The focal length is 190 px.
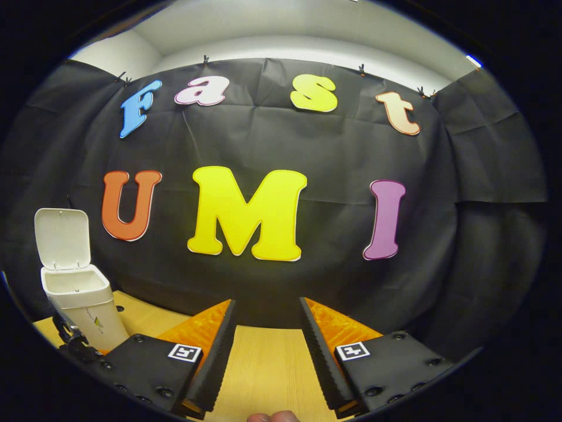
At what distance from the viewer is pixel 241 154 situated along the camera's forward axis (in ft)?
1.93

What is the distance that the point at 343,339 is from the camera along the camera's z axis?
0.250 ft

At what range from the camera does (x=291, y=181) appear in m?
0.58

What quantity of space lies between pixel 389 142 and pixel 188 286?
99.3 cm

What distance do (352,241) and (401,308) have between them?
48.2 centimetres

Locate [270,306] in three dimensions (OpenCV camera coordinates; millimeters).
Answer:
(-34, 383, 580)

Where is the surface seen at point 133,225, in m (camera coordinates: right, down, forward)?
(-0.566, 0.058, 0.551)

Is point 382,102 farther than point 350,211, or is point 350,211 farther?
point 382,102

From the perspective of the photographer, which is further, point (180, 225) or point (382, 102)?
point (382, 102)

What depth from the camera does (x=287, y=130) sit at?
0.60 m

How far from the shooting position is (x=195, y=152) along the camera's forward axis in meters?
0.58

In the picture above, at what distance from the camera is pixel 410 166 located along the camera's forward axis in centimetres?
60.2

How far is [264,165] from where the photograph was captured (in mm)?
587

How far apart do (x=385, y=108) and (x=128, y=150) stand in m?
1.17

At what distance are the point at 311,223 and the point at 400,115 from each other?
0.73 meters

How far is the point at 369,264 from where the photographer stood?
0.58 m
